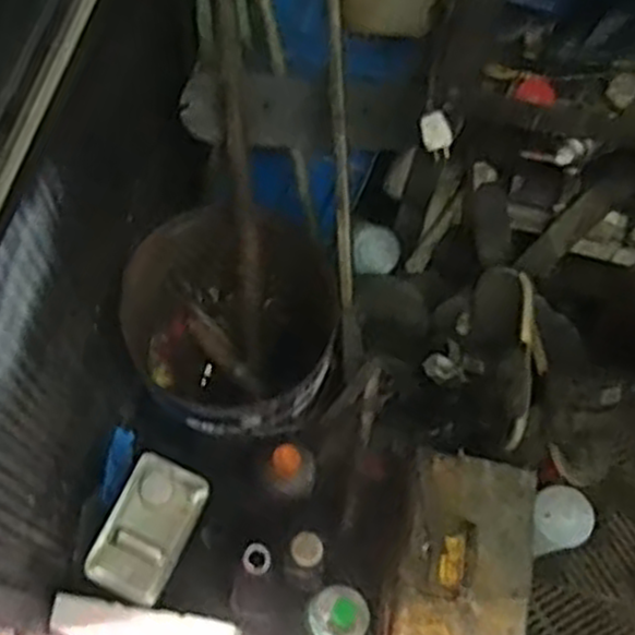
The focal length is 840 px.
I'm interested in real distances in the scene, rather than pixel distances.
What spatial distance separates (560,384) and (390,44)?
1.708 feet

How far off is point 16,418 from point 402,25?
639 mm

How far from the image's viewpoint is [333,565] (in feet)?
4.21

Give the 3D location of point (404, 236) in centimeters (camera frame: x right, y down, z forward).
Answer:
(12.7, -12.2, 128.0)

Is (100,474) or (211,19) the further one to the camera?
(100,474)

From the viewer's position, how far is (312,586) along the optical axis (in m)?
1.18

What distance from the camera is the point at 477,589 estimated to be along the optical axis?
3.644 ft

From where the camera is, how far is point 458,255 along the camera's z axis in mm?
1365

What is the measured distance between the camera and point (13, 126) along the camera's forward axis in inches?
27.01

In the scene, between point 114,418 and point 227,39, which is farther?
point 114,418

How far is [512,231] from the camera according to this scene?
1.36m

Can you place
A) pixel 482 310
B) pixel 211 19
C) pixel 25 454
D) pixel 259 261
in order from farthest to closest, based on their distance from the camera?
pixel 482 310 > pixel 259 261 > pixel 211 19 > pixel 25 454

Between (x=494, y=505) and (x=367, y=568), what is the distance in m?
0.21

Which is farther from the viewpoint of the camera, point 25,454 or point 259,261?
point 259,261

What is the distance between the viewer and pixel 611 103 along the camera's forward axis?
3.380 ft

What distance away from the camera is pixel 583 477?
121.9 centimetres

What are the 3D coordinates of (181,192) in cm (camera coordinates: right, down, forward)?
(-19.2, -17.5, 116.9)

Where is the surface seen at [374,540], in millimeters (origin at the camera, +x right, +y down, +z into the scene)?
(80, 321, 1226)

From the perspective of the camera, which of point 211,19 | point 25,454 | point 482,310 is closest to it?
point 25,454

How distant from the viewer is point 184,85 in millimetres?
1046

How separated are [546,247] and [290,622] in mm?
673

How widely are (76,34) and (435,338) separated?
29.47 inches

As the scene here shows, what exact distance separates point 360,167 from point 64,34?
555 mm
